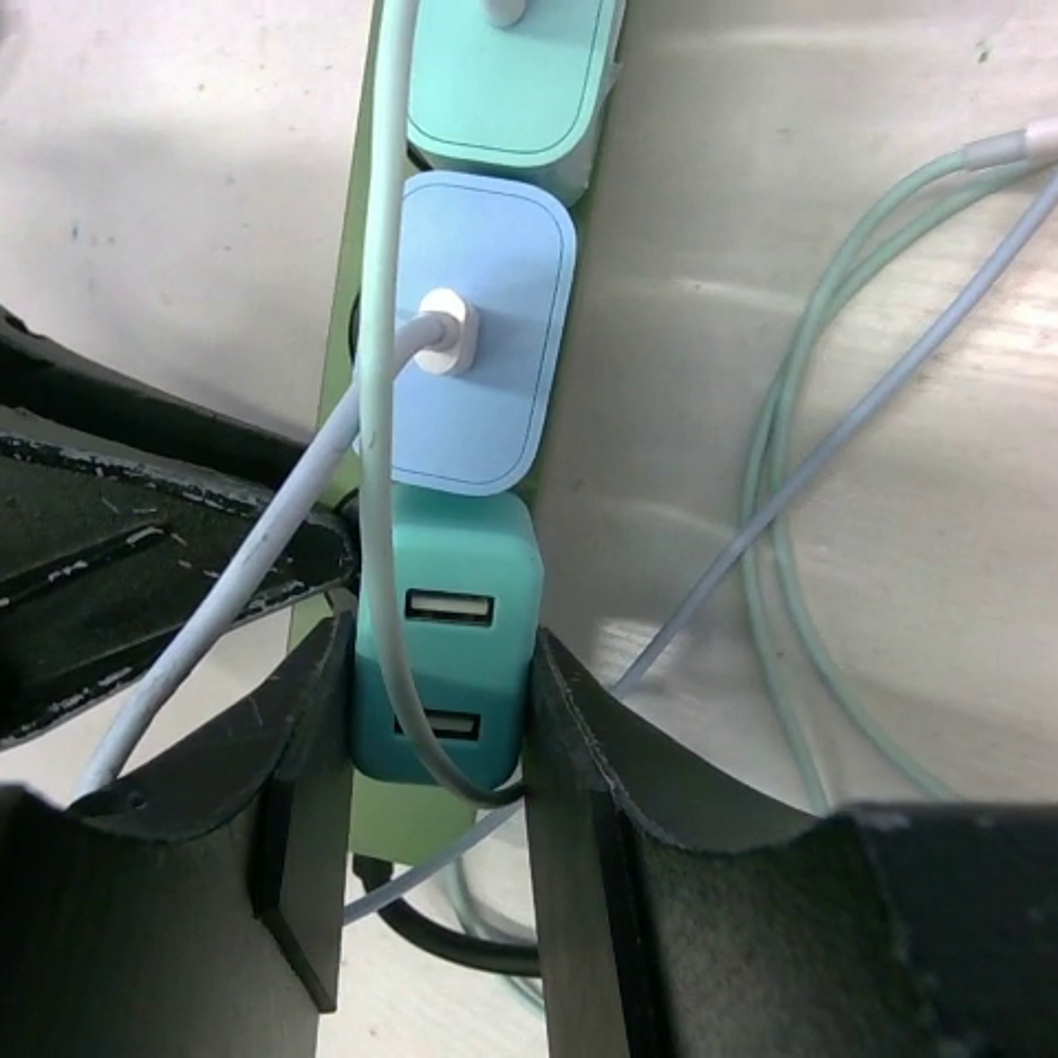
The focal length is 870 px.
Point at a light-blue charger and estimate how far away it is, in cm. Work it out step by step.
Location: (488, 241)
Opposite edges: (467, 495), (494, 178)
Size in pixels = sqrt((494 - 467)^2 + (495 - 178)^2) = 318 px
Physical size ≈ 4.5 cm
Distance = focal length * physical size / size in pixels = 870 * 4.5 / 318 = 12.3 cm
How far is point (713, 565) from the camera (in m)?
0.178
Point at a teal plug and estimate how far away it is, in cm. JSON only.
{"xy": [468, 552], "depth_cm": 12.4}
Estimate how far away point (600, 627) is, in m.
0.193
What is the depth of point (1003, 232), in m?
0.145
